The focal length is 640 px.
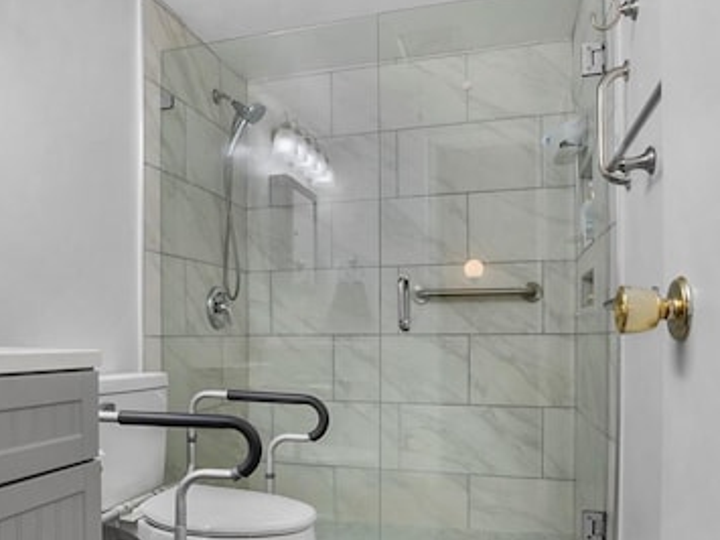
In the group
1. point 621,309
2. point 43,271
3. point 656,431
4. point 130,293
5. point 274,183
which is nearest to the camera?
point 621,309

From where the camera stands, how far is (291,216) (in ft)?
8.89

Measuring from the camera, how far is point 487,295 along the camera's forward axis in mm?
2575

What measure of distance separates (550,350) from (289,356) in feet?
3.39

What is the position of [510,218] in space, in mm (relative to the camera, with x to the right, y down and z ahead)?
(565, -190, 2552)

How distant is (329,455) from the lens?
256 cm

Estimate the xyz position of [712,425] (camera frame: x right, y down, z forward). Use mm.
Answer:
(271, 122, 516)

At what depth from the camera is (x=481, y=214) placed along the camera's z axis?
8.46 feet

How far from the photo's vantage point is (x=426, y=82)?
2621 mm

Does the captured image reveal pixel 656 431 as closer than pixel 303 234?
Yes

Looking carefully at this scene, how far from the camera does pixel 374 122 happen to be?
268 centimetres

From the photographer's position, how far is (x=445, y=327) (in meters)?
2.60

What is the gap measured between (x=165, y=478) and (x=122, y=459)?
29 cm

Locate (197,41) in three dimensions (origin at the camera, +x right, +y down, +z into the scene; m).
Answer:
(-0.71, -0.98, 2.82)

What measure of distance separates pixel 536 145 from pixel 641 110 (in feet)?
3.37

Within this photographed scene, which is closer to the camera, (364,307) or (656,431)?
(656,431)

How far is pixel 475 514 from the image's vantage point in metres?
2.55

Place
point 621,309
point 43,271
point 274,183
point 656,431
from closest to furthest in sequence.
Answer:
point 621,309, point 656,431, point 43,271, point 274,183

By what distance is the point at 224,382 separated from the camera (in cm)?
253

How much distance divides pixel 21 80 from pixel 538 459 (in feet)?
7.35

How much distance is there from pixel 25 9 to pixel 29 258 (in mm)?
741

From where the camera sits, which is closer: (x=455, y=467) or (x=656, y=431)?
(x=656, y=431)

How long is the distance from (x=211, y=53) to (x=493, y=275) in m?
1.48
